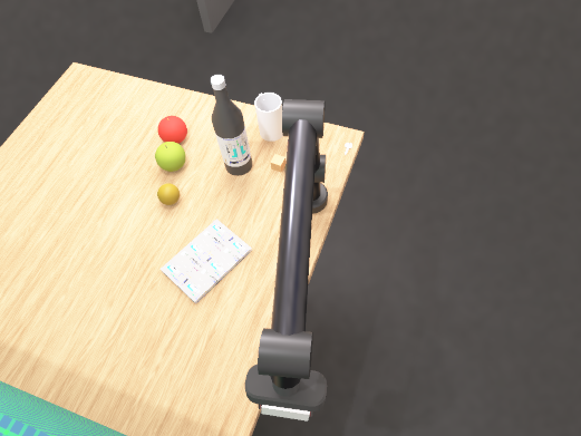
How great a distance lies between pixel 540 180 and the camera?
2180 millimetres

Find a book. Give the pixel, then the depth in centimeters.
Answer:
[206,260], 109.1 centimeters

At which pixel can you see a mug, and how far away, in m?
[269, 119], 1.215 m

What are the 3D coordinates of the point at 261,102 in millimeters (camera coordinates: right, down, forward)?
(-79, -316, 1243)

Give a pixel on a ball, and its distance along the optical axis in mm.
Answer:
(168,194), 1153 mm

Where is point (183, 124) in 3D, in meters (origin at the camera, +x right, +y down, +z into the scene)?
(-0.297, -0.260, 1.267)

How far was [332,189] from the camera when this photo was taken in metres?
1.193

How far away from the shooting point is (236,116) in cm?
107.1

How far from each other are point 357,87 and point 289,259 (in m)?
2.084

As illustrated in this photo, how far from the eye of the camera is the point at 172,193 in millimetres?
1156

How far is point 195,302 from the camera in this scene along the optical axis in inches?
41.34

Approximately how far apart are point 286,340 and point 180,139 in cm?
81.0

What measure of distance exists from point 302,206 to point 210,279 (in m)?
0.434

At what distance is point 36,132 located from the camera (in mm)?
1359

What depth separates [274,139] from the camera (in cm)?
128.6

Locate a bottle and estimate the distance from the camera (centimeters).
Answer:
[230, 131], 108.2 centimeters

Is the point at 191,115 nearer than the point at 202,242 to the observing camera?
No

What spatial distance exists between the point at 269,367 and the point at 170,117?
85.6 cm

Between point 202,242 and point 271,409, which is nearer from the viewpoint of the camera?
point 271,409

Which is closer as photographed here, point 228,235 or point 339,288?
point 228,235

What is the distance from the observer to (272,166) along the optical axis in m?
1.225
